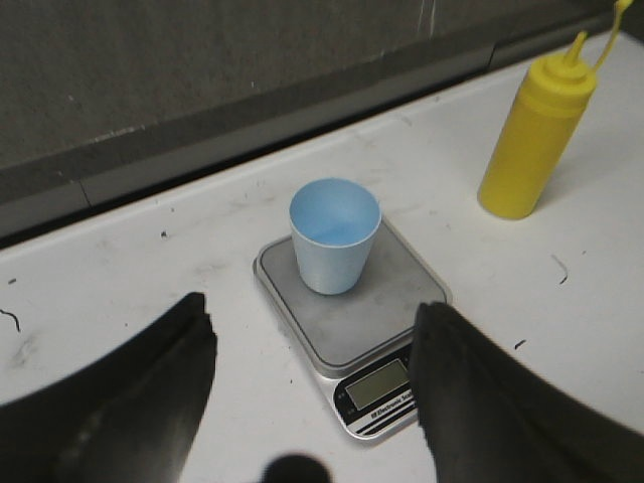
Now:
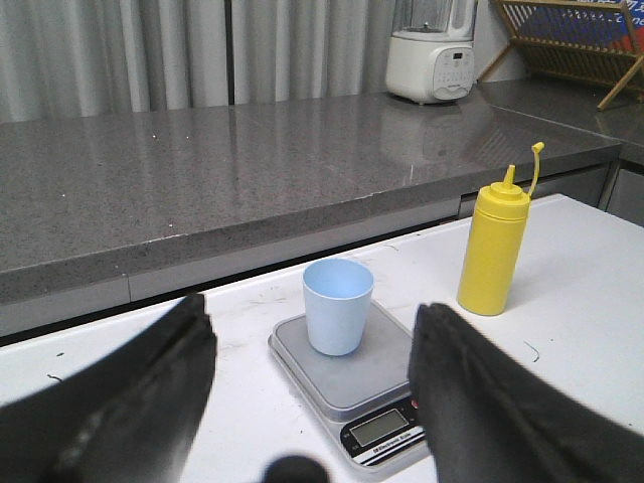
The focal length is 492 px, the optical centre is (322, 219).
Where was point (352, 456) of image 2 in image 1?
[347, 423]
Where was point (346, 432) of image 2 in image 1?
[341, 391]
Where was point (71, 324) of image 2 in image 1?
[20, 238]
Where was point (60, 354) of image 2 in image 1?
[12, 281]
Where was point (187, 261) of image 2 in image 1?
[150, 157]
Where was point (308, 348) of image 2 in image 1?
[298, 282]
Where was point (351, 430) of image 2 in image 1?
[347, 388]
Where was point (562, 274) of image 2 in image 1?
[608, 155]
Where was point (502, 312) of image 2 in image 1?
[530, 213]
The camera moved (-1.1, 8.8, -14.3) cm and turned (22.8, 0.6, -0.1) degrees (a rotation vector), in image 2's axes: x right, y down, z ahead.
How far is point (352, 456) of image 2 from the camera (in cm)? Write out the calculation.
Same point in image 1: (347, 423)
Lens distortion: small
With the camera's turn undone = (347, 423) rotated by (-22.8, -0.6, 0.1) degrees = (348, 716)
Disparity in y = 716 - 456 = 260 px
Pixels from centre = 716 - 219 = 497 px
Depth = (focal length × move down - pixels from centre × move ahead) / disparity = (492 × 8.8 - 497 × (-14.3)) / 260 = (4329.6 - (-7107.1)) / 260 = 11436.7 / 260 = 44.0 cm
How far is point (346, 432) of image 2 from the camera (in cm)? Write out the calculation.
Same point in image 1: (341, 391)
Lens distortion: small
With the camera's turn undone = (341, 391) rotated by (-22.8, -0.6, 0.1) degrees = (340, 663)
Disparity in y = 663 - 432 = 231 px
Pixels from centre = 663 - 219 = 444 px
Depth = (focal length × move down - pixels from centre × move ahead) / disparity = (492 × 8.8 - 444 × (-14.3)) / 231 = (4329.6 - (-6349.2)) / 231 = 10678.8 / 231 = 46.2 cm
